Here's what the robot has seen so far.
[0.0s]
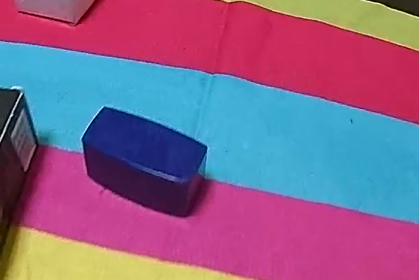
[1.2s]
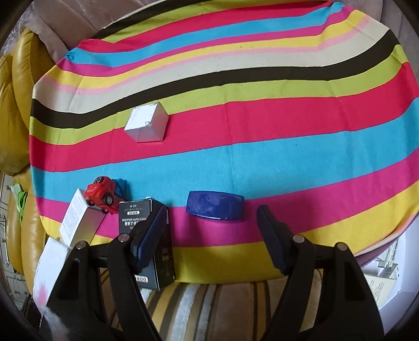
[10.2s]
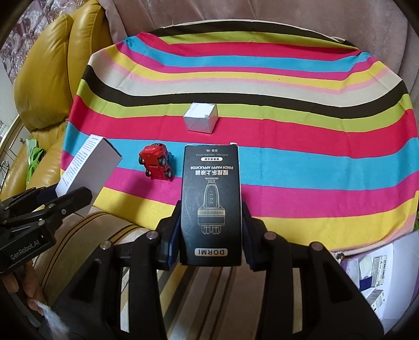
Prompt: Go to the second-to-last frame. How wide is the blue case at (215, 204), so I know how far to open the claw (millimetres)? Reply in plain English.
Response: The blue case at (215, 204) is roughly 23 millimetres across.

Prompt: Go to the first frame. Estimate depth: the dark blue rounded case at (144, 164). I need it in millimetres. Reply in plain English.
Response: The distance from the camera to the dark blue rounded case at (144, 164) is 177 millimetres.

